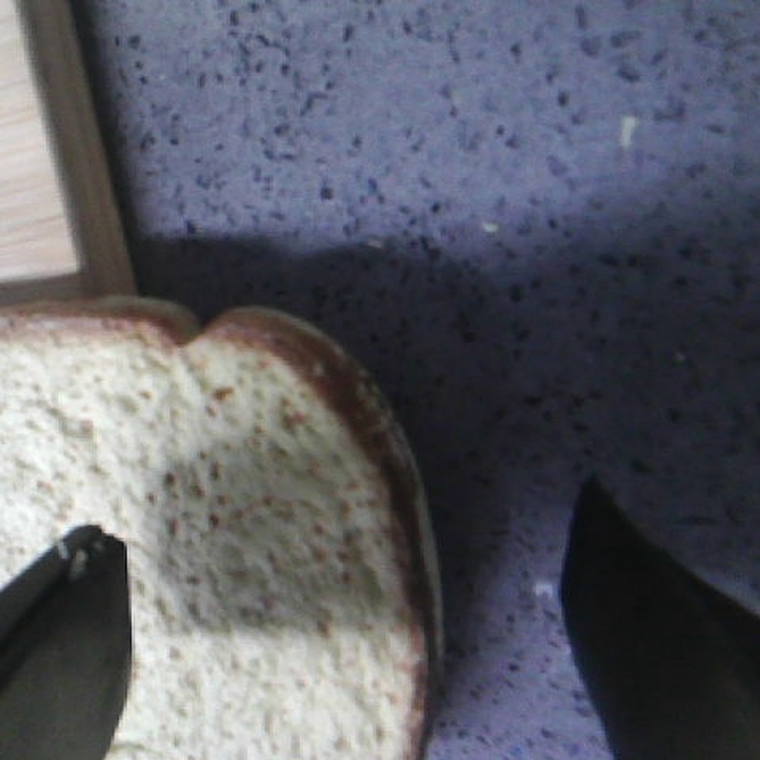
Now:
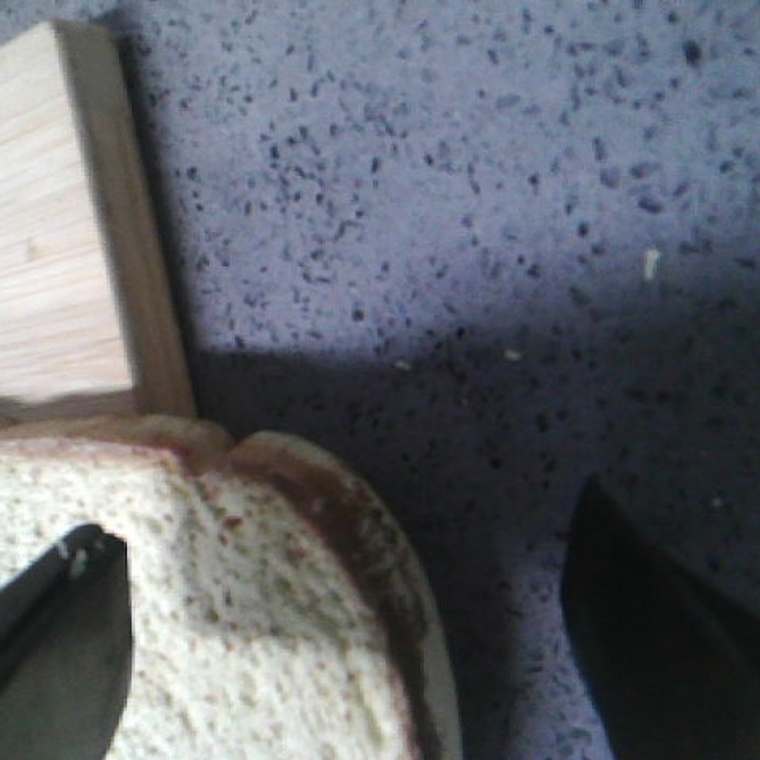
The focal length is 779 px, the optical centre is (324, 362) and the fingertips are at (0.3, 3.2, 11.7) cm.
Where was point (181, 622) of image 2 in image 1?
[159, 505]
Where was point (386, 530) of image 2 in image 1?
[376, 396]
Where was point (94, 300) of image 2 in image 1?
[29, 174]
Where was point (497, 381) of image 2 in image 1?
[472, 254]
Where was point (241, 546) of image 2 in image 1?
[232, 416]
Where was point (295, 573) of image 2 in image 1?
[293, 439]
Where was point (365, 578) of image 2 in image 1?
[369, 435]
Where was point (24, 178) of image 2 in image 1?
out of view
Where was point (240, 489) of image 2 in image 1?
[232, 356]
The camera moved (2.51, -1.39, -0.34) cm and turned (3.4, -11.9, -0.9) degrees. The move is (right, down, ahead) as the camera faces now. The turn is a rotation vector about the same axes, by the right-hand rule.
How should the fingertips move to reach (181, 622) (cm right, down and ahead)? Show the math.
Match in image 1: (159, 505)
Lens distortion: small
Without the rotation = (159, 505) rotated by (-3.4, 11.9, 0.9) degrees = (320, 548)
Shift in x = 320 − 181 = 139 px
Pixels from centre = 320 − 324 = -4 px
Depth = (focal length × move right − pixels from centre × move ahead) ÷ shift = (779 × 2.51 − (-4) × (-0.34)) ÷ 139 = (1955.29 − 1.36) ÷ 139 = 1953.93 ÷ 139 = 14.1 cm
Right of the camera = (x − centre x) × depth ÷ focal length = (181 − 324) × 14.1 ÷ 779 = -2.6 cm
Down from the camera = (y − centre y) × depth ÷ focal length = (622 − 362) × 14.1 ÷ 779 = 4.7 cm
Offset = (right, down, depth) − fingertips = (-2.6, 4.7, 14.1) − (0.3, 3.2, 11.7) = (-2.9, 1.5, 2.4) cm
Between the fingers? no
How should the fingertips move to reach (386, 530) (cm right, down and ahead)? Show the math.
Match in image 1: (376, 396)
Lens distortion: small
Without the rotation = (376, 396) rotated by (-3.4, 11.9, 0.9) degrees = (543, 447)
Shift in x = 543 − 386 = 157 px
Pixels from centre = 543 − 324 = 219 px
Depth = (focal length × move right − pixels from centre × move ahead) ÷ shift = (779 × 2.51 − 219 × (-0.34)) ÷ 157 = (1955.29 − (-74.46)) ÷ 157 = 2029.75 ÷ 157 = 12.9 cm
Right of the camera = (x − centre x) × depth ÷ focal length = (386 − 324) × 12.9 ÷ 779 = 1.0 cm
Down from the camera = (y − centre y) × depth ÷ focal length = (530 − 362) × 12.9 ÷ 779 = 2.8 cm
Offset = (right, down, depth) − fingertips = (1.0, 2.8, 12.9) − (0.3, 3.2, 11.7) = (0.7, -0.4, 1.2) cm
Between the fingers? maybe
